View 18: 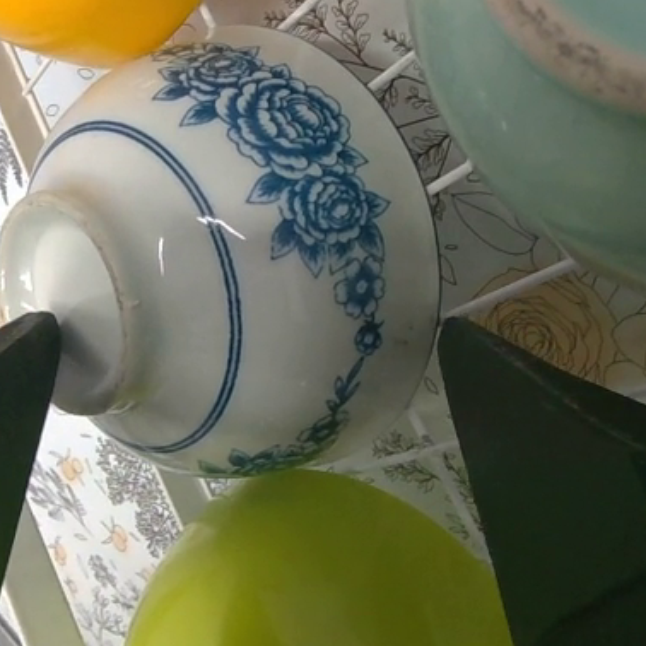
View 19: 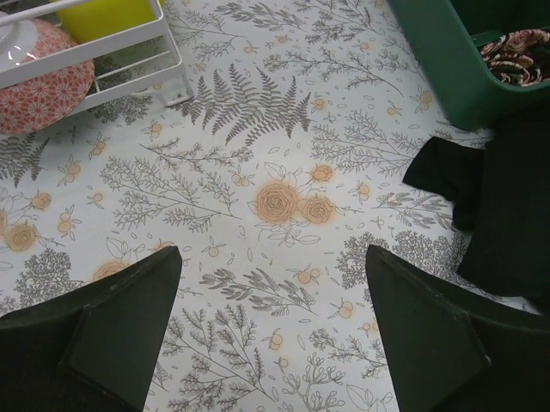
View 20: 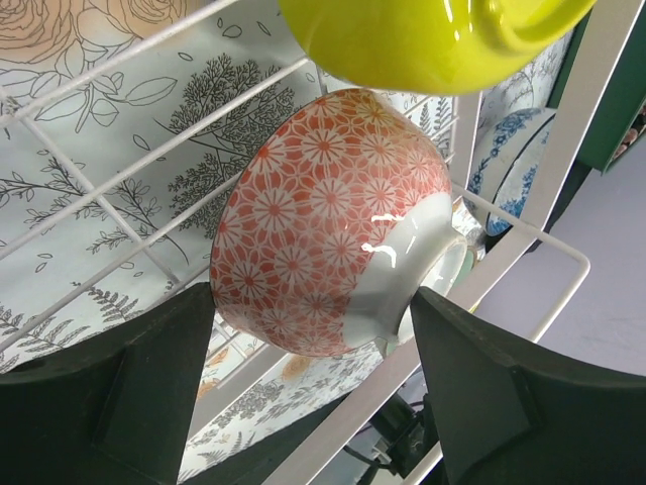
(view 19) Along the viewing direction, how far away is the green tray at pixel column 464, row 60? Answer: About 30.0 cm
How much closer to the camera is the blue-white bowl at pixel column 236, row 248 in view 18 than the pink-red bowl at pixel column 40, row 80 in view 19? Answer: 14.7 cm
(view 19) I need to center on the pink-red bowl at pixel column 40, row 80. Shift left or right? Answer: Left
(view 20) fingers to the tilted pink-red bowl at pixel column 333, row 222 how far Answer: About 4.4 cm
